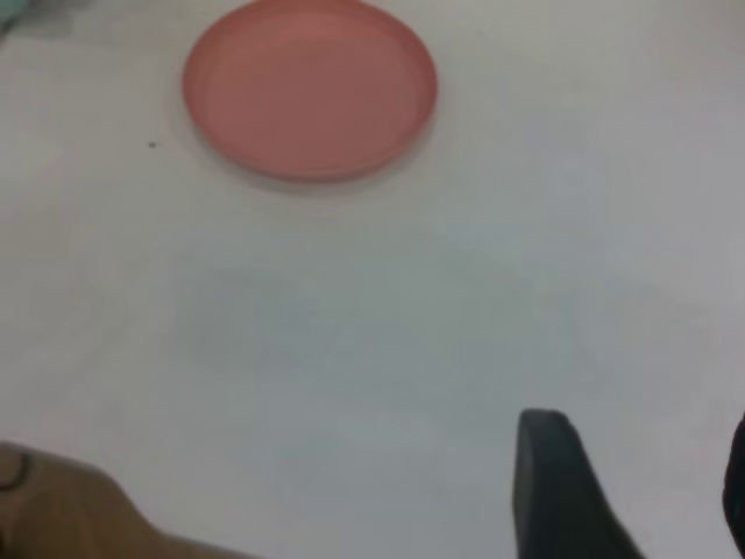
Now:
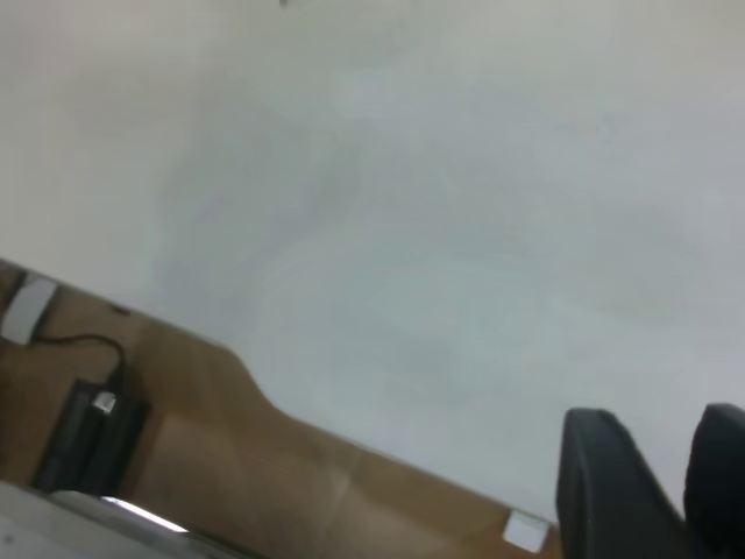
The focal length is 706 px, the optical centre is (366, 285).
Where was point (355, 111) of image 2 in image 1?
[230, 231]
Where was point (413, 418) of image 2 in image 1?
[300, 514]
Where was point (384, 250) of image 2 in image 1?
[263, 354]
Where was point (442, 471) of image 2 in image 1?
out of view
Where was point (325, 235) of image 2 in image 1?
[205, 345]
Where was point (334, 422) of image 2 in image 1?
[220, 527]
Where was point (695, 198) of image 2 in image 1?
[537, 288]
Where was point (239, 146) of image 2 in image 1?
[118, 268]
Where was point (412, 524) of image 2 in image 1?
out of view
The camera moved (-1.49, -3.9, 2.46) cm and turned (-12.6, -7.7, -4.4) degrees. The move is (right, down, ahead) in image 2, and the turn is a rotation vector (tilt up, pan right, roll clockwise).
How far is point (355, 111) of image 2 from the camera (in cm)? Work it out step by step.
Same point in image 1: (230, 231)
Lens distortion: small
Corrected for the turn = (230, 231) rotated by (12.6, 7.7, 4.4) degrees = (334, 65)
Disparity in y = 65 - 111 = -46 px
Pixels from centre = 65 - 285 = -220 px
Depth = (focal length * move down - pixels from centre * move ahead) / disparity = (706 * (-3.9) - (-220) * 2.46) / (-46) = (-2753.4 - (-541.2)) / (-46) = -2212.2 / (-46) = 48.1 cm
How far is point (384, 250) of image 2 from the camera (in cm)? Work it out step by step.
Same point in image 1: (263, 354)
Lens distortion: small
Corrected for the turn = (263, 354) rotated by (12.6, 7.7, 4.4) degrees = (360, 194)
Disparity in y = 194 - 250 = -56 px
Pixels from centre = 194 - 285 = -91 px
Depth = (focal length * move down - pixels from centre * move ahead) / disparity = (706 * (-3.9) - (-91) * 2.46) / (-56) = (-2753.4 - (-223.86)) / (-56) = -2529.54 / (-56) = 45.2 cm
